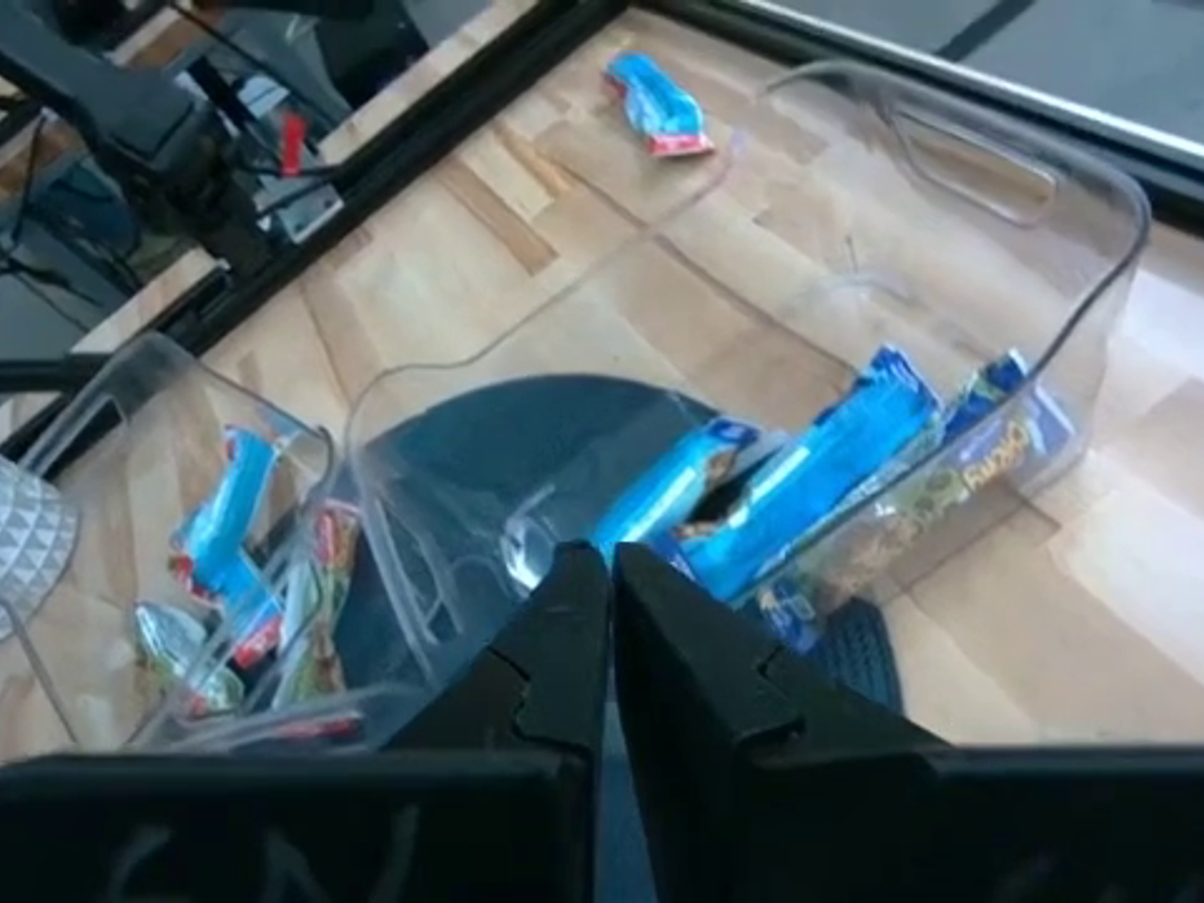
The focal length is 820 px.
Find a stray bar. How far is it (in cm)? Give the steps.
Position in the image: (655, 104)
Edges: (630, 126), (684, 89)
Size in pixels = √((684 − 630)² + (126 − 89)²) = 65 px
Actual size ≈ 4.1 cm
Distance = focal length × actual size ÷ size in pixels = 820 × 4.1 ÷ 65 = 51.7 cm
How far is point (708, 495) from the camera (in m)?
0.339
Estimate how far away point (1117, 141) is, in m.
0.348
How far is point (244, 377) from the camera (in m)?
0.615
